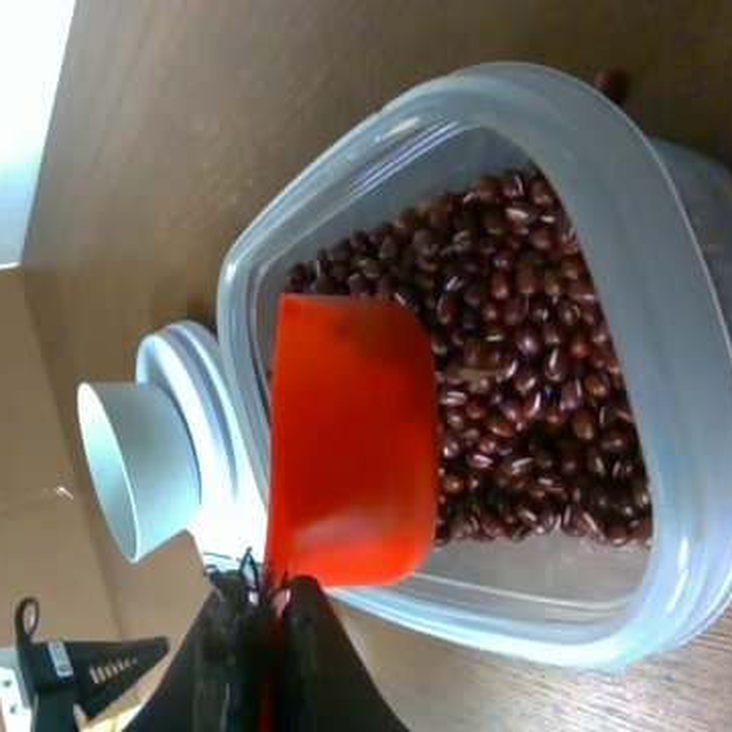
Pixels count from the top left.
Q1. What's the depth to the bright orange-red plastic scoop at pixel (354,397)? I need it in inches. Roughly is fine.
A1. Somewhere near 5 inches.

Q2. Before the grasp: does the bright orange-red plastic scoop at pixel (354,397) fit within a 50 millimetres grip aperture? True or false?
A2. True.

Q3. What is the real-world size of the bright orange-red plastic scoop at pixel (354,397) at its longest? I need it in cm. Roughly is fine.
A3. Around 5 centimetres long.

